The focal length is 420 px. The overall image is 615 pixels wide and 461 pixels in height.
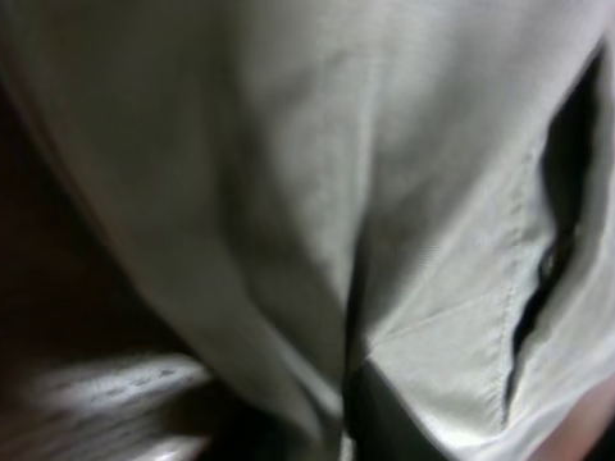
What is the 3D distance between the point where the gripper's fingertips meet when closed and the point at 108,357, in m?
0.044

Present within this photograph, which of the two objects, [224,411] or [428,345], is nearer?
[224,411]

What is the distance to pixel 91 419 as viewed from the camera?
2.90 inches

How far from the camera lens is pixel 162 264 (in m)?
0.078

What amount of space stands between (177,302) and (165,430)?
0.027m

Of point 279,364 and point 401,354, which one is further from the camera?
point 401,354

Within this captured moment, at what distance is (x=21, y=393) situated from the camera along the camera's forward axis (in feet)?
0.215

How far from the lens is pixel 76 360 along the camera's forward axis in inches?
2.74

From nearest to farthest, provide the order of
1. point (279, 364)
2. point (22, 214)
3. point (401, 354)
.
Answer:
point (22, 214) → point (279, 364) → point (401, 354)

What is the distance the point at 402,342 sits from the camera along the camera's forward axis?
13.5 cm

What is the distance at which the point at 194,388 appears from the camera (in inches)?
3.36

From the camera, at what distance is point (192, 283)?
8.2 cm

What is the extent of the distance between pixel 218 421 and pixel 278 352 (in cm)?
2.0

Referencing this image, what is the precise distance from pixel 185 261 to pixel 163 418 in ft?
0.104

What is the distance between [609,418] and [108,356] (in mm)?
556

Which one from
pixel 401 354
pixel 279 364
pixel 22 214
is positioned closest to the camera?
pixel 22 214

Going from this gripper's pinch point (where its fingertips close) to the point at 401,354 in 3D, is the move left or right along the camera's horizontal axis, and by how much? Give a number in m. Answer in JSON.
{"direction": "right", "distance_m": 0.029}

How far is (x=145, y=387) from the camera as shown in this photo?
0.258ft

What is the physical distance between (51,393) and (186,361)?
0.075ft

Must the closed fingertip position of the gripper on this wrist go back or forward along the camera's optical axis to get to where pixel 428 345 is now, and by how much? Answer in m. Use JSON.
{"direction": "forward", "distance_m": 0.051}

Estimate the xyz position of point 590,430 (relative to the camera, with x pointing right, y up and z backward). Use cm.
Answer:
(27.9, -19.8, -39.7)

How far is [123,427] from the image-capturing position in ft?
0.256

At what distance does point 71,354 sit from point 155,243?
0.022 meters

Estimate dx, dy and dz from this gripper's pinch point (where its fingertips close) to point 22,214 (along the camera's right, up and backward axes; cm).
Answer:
(-4.3, 3.6, 3.5)

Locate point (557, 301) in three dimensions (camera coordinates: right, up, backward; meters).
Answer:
(0.134, -0.038, -0.218)

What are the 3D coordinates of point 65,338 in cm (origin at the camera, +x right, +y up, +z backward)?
(-3.9, -1.7, -6.8)
